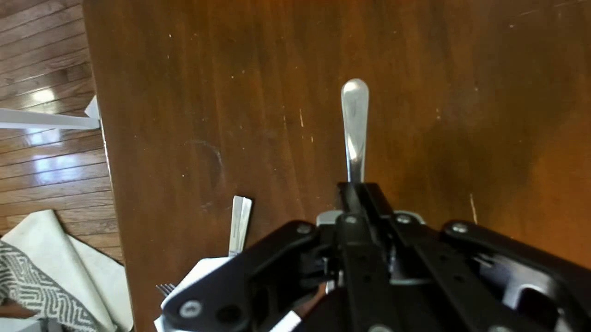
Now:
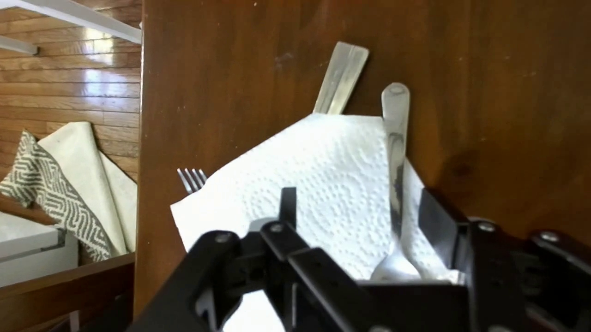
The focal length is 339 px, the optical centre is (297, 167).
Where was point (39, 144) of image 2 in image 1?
[3, 240]
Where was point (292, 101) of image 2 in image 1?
[216, 230]
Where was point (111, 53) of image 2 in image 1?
[60, 142]
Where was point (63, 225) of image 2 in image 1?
[44, 314]
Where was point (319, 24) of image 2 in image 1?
[222, 186]
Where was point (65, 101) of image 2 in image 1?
[23, 194]
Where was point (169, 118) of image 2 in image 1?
[143, 249]
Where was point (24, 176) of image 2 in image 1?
out of view
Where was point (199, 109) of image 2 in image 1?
[161, 241]
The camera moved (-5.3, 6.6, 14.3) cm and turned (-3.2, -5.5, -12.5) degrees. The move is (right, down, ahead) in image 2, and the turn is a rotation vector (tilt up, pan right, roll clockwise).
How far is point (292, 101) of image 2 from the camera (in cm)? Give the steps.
Match in image 1: (216, 230)
Lens distortion: small
Without the rotation = (216, 230) rotated by (3.2, 5.5, 12.5) degrees = (241, 195)
Parallax in y = 195 - 101 = 94 px
Pixels from centre = 195 - 167 = 28 px
Depth = (focal length * move down - pixels from centre * move ahead) / parallax = (339 * 6.6 - 28 * 14.3) / 94 = (2237.4 - 400.4) / 94 = 1837 / 94 = 19.5 cm
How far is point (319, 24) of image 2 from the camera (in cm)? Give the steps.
Match in image 1: (222, 186)
Lens distortion: small
Without the rotation = (222, 186) rotated by (3.2, 5.5, 12.5) degrees = (255, 154)
Parallax in y = 154 - 24 = 130 px
Pixels from centre = 154 - 167 = -13 px
Depth = (focal length * move down - pixels from centre * move ahead) / parallax = (339 * 6.6 - (-13) * 14.3) / 130 = (2237.4 - (-185.9)) / 130 = 2423.3 / 130 = 18.6 cm
